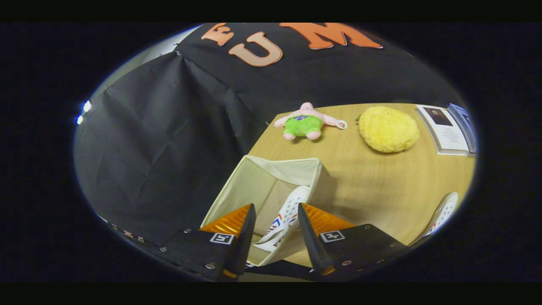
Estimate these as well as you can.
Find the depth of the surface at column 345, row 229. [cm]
I'd say 8.3 centimetres.
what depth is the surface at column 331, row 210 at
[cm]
33.0 centimetres, roughly.
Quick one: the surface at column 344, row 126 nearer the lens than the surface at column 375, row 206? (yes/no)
No.
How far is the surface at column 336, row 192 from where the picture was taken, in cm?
The camera is 35.4 centimetres from the surface at column 336, row 192.
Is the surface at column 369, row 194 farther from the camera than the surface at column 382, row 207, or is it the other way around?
The surface at column 369, row 194, I'd say.
